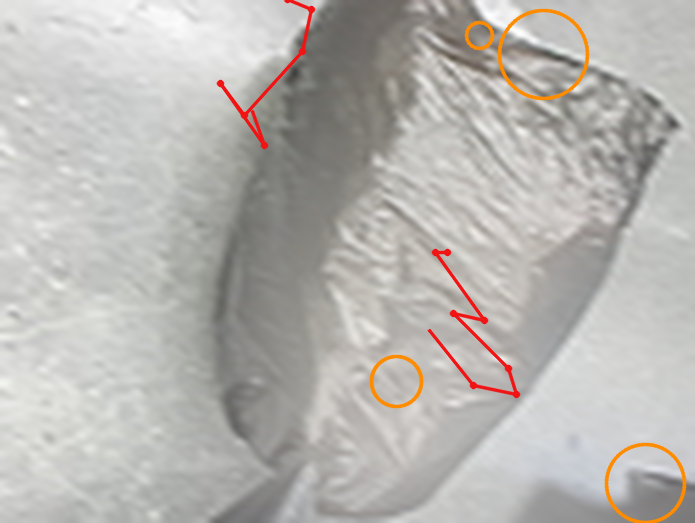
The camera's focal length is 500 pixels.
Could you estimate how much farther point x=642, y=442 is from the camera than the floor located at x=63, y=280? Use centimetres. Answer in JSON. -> {"answer_cm": 34.6}
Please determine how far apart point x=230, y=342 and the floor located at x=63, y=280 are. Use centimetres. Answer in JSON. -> {"answer_cm": 14.5}
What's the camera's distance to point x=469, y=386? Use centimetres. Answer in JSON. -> {"answer_cm": 29.6}
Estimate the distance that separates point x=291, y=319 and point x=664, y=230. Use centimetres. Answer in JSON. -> {"answer_cm": 70.9}
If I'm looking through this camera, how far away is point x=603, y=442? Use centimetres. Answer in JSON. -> {"answer_cm": 68.6}
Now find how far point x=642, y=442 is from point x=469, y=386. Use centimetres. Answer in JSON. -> {"answer_cm": 60.7}
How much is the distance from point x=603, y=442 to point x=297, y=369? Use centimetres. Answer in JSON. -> {"answer_cm": 59.2}
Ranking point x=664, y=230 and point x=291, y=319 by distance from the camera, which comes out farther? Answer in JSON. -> {"answer": "point x=664, y=230"}
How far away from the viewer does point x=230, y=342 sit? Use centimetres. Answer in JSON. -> {"answer_cm": 33.7}
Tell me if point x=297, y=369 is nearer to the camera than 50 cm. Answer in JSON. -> {"answer": true}
